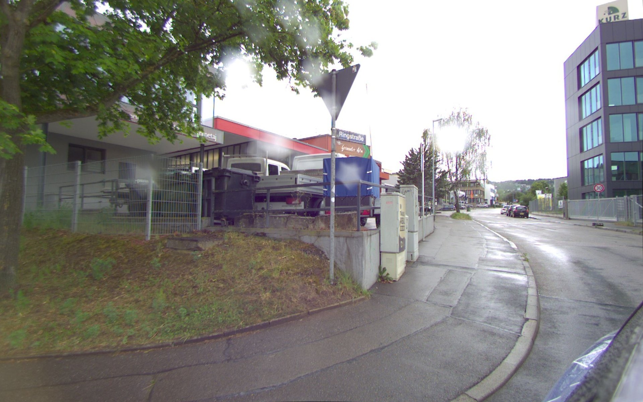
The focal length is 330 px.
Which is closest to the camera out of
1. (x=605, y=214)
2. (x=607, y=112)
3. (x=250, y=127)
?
(x=250, y=127)

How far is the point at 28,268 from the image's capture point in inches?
229

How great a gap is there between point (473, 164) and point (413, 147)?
24.6 feet

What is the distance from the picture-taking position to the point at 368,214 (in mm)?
7442

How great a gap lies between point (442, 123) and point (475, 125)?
3.89 meters

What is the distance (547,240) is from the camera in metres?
13.4

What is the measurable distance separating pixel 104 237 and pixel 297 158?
248 inches

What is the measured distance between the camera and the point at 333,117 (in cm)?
480

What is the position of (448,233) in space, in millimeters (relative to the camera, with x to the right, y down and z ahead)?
(5748, 1535, 14589)

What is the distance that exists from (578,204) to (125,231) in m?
43.2

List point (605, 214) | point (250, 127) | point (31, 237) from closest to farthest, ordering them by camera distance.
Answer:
point (31, 237) < point (250, 127) < point (605, 214)

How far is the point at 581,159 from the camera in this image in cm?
4329

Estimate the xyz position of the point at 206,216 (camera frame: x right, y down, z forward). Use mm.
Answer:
(-2325, 398, 6961)

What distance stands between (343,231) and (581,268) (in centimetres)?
616

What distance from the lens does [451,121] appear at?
42797mm

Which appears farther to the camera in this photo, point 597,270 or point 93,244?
point 597,270

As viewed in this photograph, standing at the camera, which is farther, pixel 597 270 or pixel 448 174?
pixel 448 174

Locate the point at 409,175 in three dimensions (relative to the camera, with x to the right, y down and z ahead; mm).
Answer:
(11033, -2508, 39925)

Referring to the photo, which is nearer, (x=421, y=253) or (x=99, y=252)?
(x=99, y=252)

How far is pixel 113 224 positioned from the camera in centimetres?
783

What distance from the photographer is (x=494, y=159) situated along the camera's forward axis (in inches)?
1577

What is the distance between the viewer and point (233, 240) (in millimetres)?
5721

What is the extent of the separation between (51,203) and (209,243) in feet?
16.3
